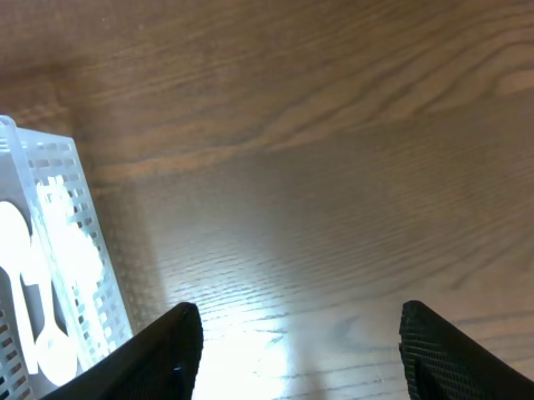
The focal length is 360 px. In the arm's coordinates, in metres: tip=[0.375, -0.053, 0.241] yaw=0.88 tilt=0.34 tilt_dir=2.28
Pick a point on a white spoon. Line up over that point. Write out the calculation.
White spoon: at (6, 228)
Where the gripper would land: (279, 209)
Error right in the picture ≈ -0.254 m
Error up in the picture ≈ -0.018 m
Picture right, in the arm's axes = (cos(yaw), sin(yaw)) = (cos(0.88), sin(0.88)) = (0.637, 0.771)
Picture up, in the arm's axes = (-sin(yaw), cos(yaw)) = (-0.771, 0.637)
Move = error right * picture right + error up * picture up = -0.254 * (0.637, 0.771) + (-0.018) * (-0.771, 0.637) = (-0.148, -0.207) m
Target = tip + move = (0.375, -0.053) + (-0.148, -0.207) = (0.227, -0.260) m
Length of the move = sqrt((-0.148)^2 + (-0.207)^2) = 0.254 m
Already lined up (within 0.02 m)? 0.254 >= 0.02, so no
